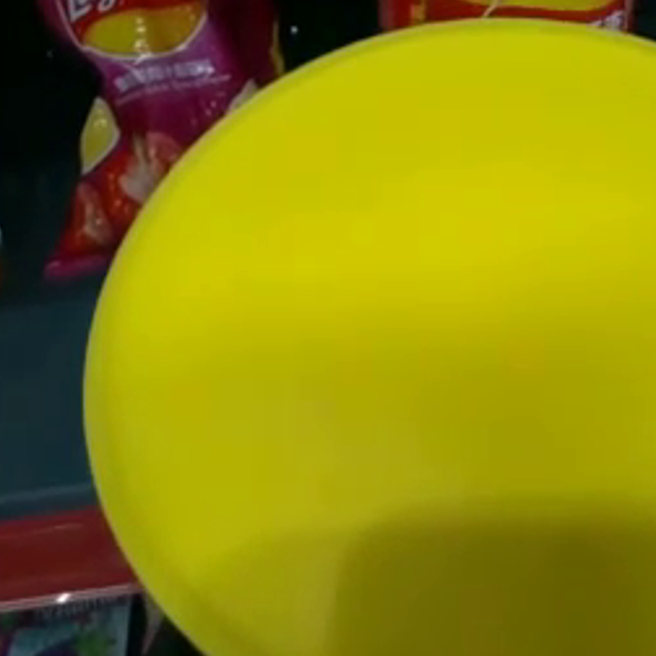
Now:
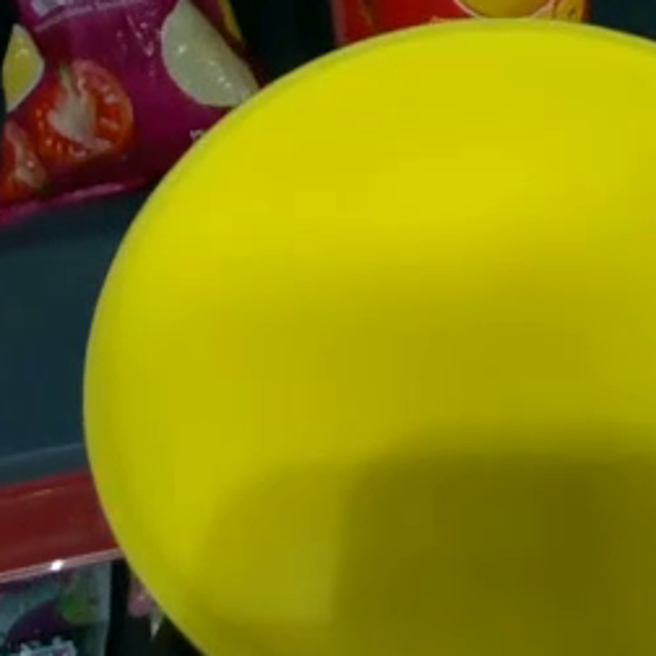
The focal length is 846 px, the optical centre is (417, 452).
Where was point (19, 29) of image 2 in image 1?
[100, 102]
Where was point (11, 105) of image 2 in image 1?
[86, 168]
